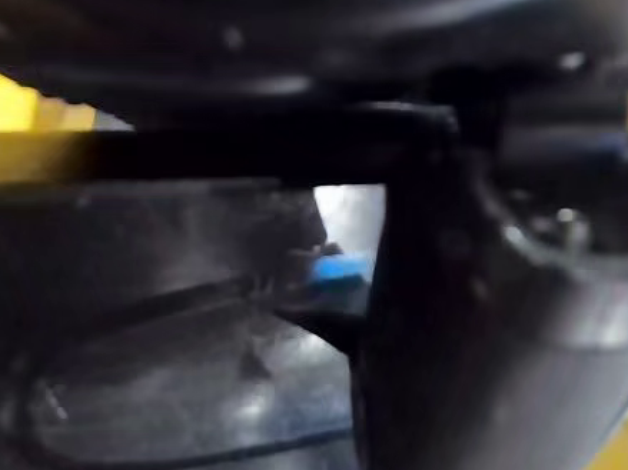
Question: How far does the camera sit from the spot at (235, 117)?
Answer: 6.2 centimetres

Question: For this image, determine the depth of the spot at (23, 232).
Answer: 6.8 centimetres

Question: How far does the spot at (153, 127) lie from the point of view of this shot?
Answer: 6.8 centimetres

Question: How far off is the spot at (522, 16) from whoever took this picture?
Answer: 4.7 centimetres

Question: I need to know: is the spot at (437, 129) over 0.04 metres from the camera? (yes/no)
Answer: yes

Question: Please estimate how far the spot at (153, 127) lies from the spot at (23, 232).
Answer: 2.8 centimetres

